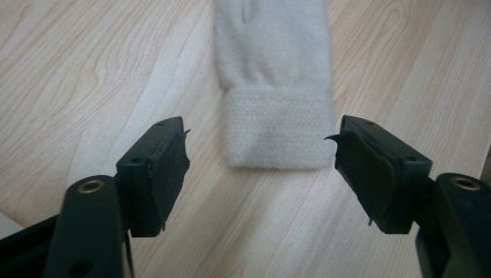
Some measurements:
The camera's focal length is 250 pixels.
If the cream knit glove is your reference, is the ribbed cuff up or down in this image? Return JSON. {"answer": "down"}
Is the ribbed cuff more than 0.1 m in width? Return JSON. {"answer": false}
